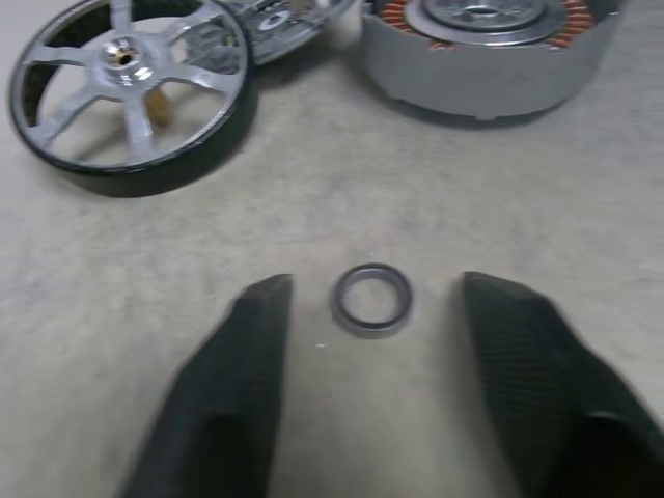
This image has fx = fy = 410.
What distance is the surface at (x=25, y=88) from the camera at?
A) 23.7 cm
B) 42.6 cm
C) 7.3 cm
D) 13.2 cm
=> D)
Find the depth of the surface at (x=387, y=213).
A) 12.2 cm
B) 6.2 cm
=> A)
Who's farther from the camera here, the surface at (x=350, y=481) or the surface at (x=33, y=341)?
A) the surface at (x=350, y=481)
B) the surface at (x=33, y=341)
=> B)
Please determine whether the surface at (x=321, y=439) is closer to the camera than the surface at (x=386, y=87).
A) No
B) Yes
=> B)
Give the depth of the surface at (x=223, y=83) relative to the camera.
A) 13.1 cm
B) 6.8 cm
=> A)
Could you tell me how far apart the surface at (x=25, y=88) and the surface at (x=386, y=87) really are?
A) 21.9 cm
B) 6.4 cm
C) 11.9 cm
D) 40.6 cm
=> C)
